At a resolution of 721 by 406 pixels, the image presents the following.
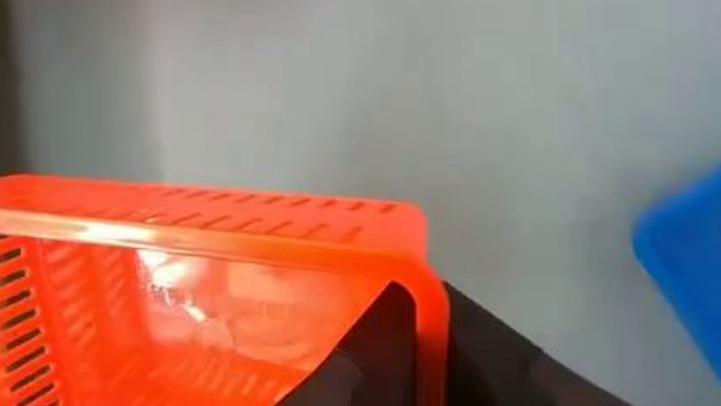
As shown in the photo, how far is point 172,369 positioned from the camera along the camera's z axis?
0.187m

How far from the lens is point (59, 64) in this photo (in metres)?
0.256

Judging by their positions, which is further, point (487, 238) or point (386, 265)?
point (487, 238)

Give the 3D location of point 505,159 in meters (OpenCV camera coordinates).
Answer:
(0.058, -0.017, 0.221)

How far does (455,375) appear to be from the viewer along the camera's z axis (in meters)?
0.079

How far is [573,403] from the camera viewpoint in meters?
0.060

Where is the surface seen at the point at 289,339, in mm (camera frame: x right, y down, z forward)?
(-21, 42, 170)

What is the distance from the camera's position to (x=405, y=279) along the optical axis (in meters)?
0.084

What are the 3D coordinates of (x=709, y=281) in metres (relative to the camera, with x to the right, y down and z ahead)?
(0.134, 0.030, 0.210)

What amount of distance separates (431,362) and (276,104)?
174mm

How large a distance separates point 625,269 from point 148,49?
22.1 centimetres

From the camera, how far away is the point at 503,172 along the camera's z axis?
22.2 centimetres

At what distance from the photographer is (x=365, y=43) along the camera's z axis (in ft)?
0.746

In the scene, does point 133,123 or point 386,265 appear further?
point 133,123

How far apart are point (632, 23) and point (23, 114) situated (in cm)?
26.8

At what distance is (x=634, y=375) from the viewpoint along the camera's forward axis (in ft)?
0.722

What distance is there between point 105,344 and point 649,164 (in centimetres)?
20.7

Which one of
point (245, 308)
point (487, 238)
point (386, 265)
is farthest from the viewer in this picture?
point (487, 238)

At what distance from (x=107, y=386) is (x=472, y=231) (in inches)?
5.75

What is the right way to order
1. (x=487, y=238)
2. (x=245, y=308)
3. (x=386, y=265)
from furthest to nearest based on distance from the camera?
(x=487, y=238), (x=245, y=308), (x=386, y=265)

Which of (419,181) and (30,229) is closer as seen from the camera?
(30,229)

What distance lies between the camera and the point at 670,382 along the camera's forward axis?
0.218m

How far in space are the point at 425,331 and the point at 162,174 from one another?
0.656ft
